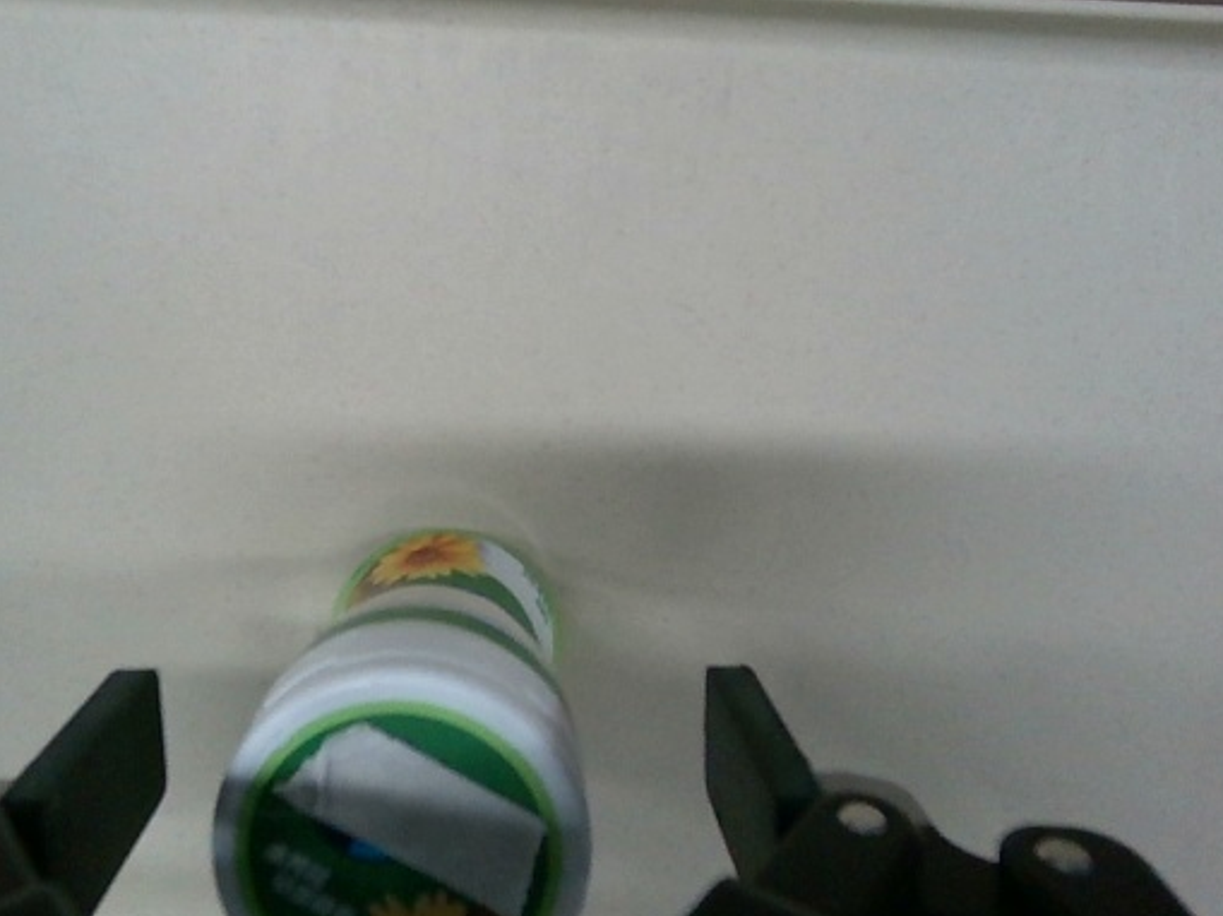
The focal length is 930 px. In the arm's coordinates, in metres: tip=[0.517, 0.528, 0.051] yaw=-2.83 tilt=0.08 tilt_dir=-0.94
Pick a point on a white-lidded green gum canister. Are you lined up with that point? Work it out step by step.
White-lidded green gum canister: at (402, 794)
Where the gripper would land: (438, 675)
Gap right in the picture ≈ -0.003 m
Gap up in the picture ≈ -0.005 m
Picture right, in the arm's axes = (cos(yaw), sin(yaw)) = (cos(-2.83), sin(-2.83)) = (-0.952, -0.307)
Picture up, in the arm's axes = (-sin(yaw), cos(yaw)) = (0.307, -0.952)
Move = gap right * picture right + gap up * picture up = -0.003 * (-0.952, -0.307) + (-0.005) * (0.307, -0.952) = (0.001, 0.006) m
New position = tip + move = (0.517, 0.528) + (0.001, 0.006) = (0.518, 0.534) m
Length of the move = sqrt(0.001^2 + 0.006^2) = 0.006 m
Lined up (within 0.02 m)? 0.006 < 0.02, so yes
